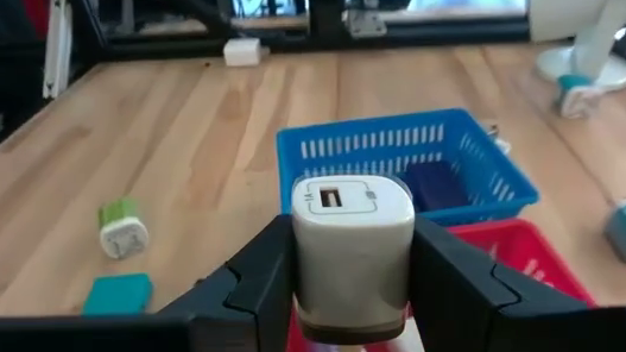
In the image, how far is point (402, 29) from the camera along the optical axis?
56.9cm

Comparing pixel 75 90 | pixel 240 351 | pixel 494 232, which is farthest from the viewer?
pixel 75 90

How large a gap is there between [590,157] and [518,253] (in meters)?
0.192

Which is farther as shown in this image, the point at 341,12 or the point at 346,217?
the point at 341,12

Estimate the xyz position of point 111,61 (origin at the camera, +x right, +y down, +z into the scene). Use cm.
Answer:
(-31.3, -17.8, 59.7)

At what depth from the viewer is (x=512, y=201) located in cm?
22.5

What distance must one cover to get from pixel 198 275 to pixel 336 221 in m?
0.210

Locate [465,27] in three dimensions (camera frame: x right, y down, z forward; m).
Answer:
(0.223, -0.217, 0.557)

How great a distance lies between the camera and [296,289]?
9.7 cm

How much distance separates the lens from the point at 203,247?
29.0 cm

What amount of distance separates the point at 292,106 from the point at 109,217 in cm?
23.5

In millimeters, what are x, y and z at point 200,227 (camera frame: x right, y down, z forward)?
(-89, 41, 307)

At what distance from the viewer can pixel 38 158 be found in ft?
1.309

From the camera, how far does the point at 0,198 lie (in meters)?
0.353

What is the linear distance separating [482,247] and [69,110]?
0.495 metres

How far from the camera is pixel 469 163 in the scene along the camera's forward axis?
0.969ft

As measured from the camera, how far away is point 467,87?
45.4 cm

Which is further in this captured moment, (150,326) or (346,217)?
(346,217)

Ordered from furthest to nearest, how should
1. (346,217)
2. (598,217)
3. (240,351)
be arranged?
(598,217), (346,217), (240,351)

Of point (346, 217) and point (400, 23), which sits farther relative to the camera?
point (400, 23)

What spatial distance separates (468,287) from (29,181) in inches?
16.71

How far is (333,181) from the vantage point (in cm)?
10.7

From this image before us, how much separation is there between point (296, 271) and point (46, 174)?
38.1 centimetres
